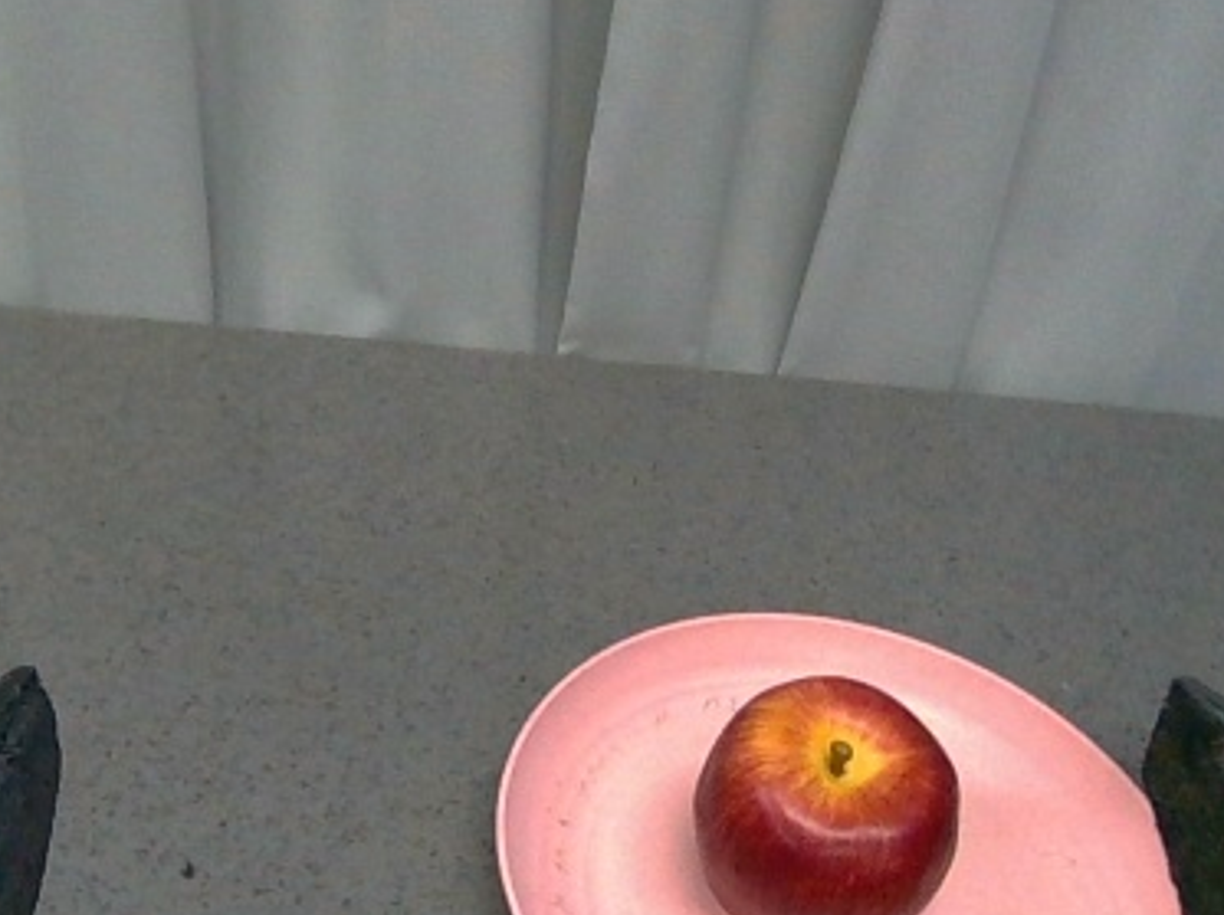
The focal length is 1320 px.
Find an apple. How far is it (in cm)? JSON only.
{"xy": [825, 805], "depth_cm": 37.8}
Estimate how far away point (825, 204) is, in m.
0.693
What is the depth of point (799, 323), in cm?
72.0
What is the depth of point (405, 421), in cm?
67.6
